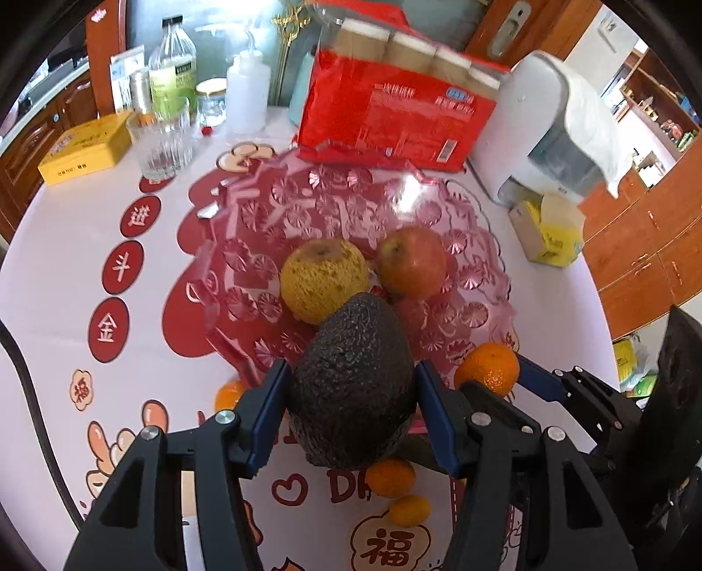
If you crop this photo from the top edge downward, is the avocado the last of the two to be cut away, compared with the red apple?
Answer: yes
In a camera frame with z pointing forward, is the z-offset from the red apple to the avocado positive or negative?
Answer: negative
